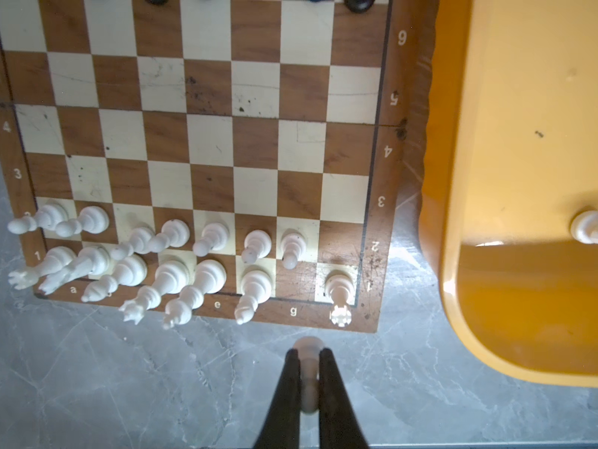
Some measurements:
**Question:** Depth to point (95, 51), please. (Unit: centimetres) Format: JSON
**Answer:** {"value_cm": 14}

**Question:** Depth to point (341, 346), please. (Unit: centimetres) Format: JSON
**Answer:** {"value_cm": 19}

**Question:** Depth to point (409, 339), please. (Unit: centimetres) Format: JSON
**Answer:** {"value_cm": 18}

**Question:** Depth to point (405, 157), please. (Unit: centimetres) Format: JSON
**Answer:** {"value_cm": 15}

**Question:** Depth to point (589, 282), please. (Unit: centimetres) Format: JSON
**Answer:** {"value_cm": 14}

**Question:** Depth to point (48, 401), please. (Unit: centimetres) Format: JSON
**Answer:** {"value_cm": 24}

